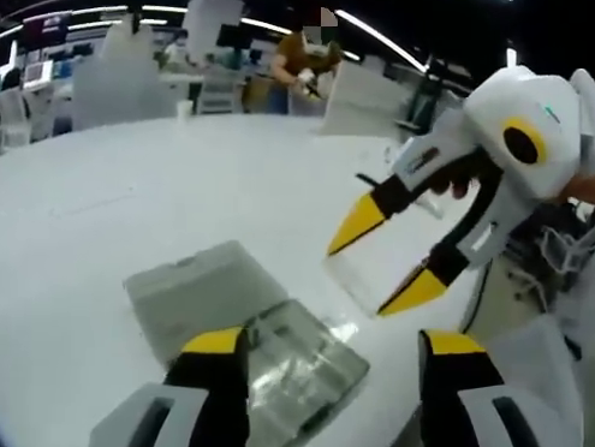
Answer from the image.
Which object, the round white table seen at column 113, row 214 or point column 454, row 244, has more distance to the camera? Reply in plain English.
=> Checking the round white table seen at column 113, row 214 against point column 454, row 244, the farther from the camera turns out to be the round white table seen at column 113, row 214.
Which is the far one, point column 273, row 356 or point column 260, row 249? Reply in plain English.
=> In this photo, of point column 273, row 356 and point column 260, row 249, the more distant one is point column 260, row 249.
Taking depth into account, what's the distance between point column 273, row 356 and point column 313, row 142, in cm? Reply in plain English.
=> A straight line from point column 273, row 356 to point column 313, row 142 would be 89.6 centimeters long.
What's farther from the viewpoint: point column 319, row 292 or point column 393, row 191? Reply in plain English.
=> From the camera's viewpoint, the farther of point column 319, row 292 and point column 393, row 191 is point column 319, row 292.
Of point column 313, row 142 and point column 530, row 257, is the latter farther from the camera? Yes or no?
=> yes
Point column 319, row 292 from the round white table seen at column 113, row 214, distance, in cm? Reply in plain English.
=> As the crow flies, point column 319, row 292 to the round white table seen at column 113, row 214 is 38.8 centimeters.
